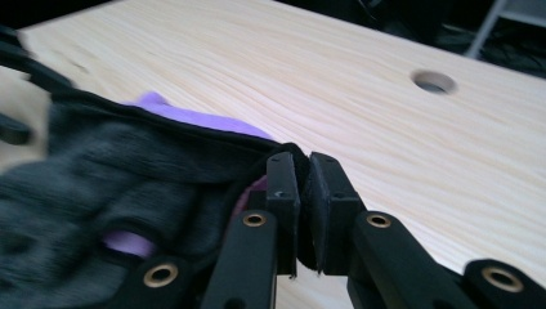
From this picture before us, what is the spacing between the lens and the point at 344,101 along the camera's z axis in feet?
1.022

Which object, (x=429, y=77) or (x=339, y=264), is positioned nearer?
(x=339, y=264)

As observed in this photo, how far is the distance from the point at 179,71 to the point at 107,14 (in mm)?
260

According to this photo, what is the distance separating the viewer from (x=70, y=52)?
15.71 inches

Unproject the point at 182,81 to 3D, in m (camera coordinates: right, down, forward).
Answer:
(-0.111, -0.089, 0.342)

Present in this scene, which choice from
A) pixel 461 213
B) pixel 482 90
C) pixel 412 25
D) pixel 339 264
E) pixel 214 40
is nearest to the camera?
pixel 339 264

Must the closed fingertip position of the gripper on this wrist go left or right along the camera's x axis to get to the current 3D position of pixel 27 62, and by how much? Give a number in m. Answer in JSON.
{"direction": "left", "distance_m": 0.223}

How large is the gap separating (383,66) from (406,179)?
0.606 ft

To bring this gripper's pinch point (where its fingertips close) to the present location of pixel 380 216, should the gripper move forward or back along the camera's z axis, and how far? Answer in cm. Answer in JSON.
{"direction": "back", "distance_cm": 4.2}

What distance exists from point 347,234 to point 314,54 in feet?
1.138

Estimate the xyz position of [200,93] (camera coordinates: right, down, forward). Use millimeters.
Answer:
(-84, -71, 325)

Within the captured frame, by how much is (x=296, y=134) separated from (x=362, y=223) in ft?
0.690

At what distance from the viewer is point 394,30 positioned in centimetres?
178.5

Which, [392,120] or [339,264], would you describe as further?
[392,120]

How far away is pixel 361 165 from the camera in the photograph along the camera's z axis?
9.79 inches

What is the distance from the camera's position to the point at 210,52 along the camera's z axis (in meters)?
0.391

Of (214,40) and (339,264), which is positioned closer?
(339,264)

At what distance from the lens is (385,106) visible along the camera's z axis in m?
0.305

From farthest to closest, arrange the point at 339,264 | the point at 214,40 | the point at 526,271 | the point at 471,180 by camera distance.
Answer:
the point at 214,40 > the point at 471,180 > the point at 526,271 > the point at 339,264

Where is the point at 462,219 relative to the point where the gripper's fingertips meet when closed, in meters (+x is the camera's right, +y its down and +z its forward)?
(0.136, 0.043, 0.100)

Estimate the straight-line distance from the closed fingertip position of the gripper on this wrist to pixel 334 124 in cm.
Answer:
18.5

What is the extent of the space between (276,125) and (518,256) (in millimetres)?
215

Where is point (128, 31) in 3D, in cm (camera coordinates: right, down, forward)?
(-23.0, -19.6, 44.3)

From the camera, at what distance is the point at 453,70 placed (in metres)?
0.352

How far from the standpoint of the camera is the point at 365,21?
5.403ft

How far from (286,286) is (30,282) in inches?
6.03

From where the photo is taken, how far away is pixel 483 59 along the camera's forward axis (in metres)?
1.689
